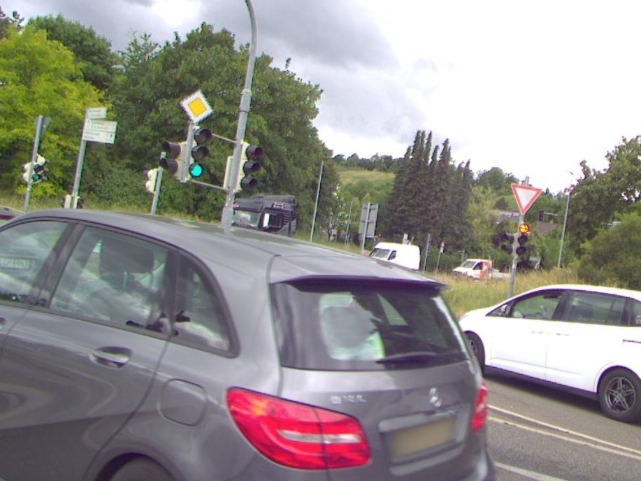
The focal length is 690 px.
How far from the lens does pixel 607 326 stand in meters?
8.64

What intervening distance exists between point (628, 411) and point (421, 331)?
21.5ft

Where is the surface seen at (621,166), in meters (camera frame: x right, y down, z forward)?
(18.74, -4.48, 41.20)

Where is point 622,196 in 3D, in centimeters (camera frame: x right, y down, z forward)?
(2018, -283, 4415)

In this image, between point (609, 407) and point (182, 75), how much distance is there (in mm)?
53622

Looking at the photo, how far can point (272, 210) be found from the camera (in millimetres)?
33840

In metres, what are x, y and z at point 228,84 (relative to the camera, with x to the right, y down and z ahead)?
(-7.35, -12.27, 58.36)

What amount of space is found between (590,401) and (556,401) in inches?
32.3

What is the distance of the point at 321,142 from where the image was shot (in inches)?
2969

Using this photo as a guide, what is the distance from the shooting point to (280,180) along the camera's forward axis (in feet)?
209

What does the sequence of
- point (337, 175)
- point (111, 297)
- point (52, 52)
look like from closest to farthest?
point (111, 297)
point (52, 52)
point (337, 175)

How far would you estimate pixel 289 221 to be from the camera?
34622 millimetres

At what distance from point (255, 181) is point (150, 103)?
49.1 meters

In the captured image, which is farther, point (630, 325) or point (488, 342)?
point (630, 325)

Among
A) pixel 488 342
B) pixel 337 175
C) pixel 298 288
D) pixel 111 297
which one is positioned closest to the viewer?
pixel 298 288

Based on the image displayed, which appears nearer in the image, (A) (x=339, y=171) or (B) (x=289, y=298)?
(B) (x=289, y=298)

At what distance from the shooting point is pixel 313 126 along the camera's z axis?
6625 centimetres

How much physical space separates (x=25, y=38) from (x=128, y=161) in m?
10.9

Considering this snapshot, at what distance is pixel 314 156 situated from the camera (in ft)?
239

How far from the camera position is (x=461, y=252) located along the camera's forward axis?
7800 cm

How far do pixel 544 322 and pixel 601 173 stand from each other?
37167mm

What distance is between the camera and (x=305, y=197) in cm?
6534

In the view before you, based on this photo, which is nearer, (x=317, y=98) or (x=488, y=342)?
(x=488, y=342)
